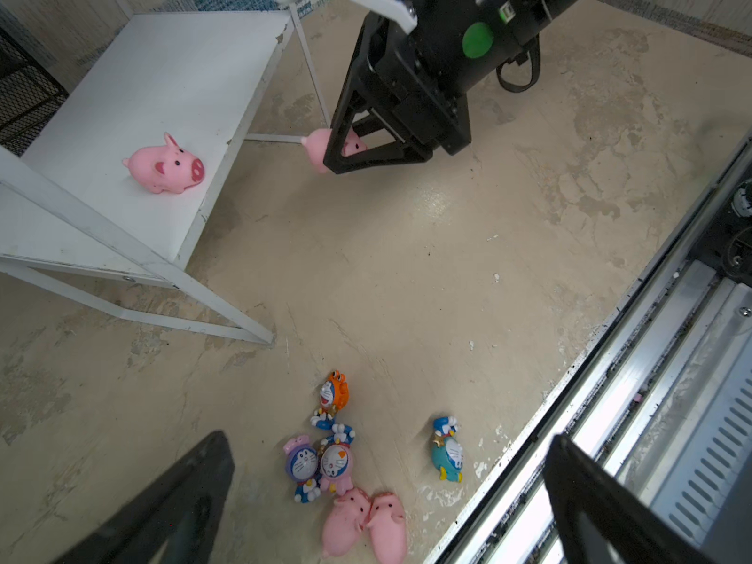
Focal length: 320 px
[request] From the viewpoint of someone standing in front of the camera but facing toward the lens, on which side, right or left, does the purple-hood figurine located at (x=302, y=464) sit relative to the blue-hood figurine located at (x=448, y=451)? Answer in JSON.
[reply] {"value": "right"}
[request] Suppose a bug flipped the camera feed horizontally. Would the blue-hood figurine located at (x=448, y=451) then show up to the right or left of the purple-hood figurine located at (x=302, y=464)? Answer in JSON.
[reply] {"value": "left"}
